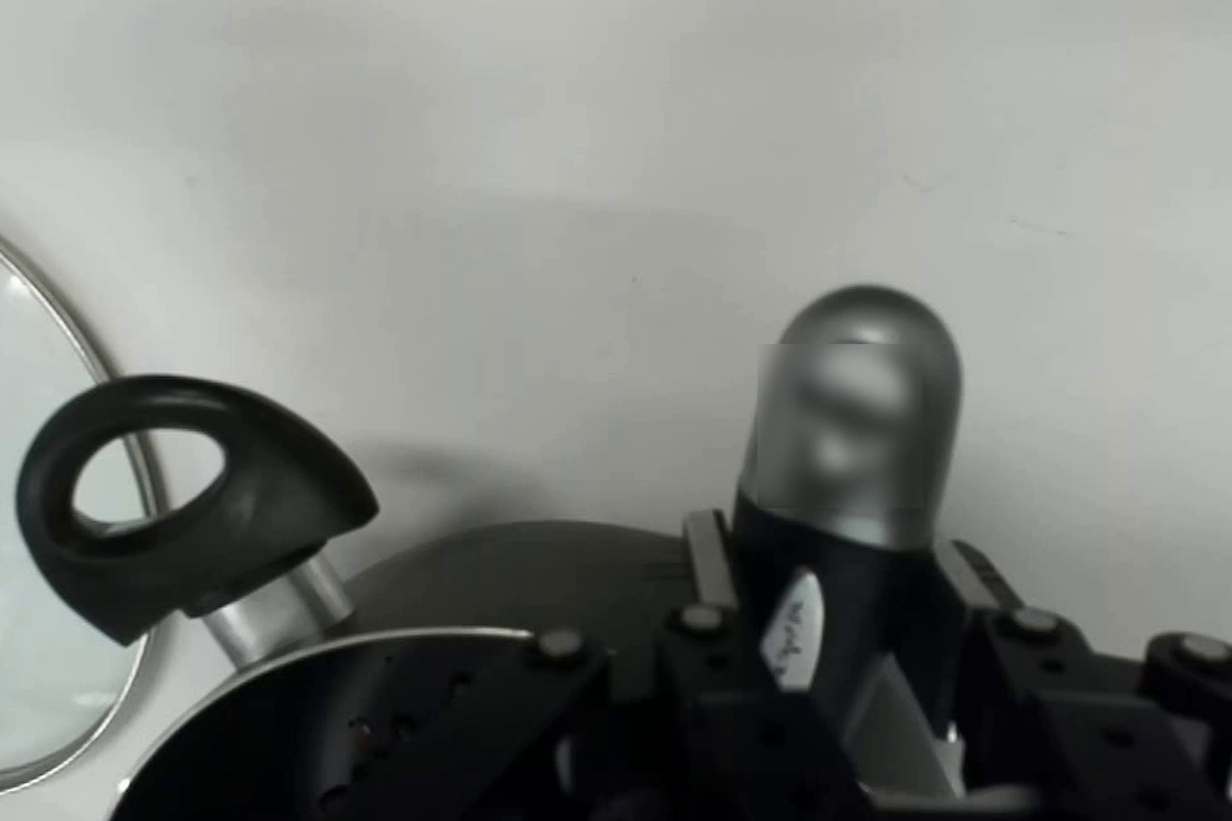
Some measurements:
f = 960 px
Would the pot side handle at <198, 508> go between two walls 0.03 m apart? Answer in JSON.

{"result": false}

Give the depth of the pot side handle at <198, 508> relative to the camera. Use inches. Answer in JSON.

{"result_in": 8.8}

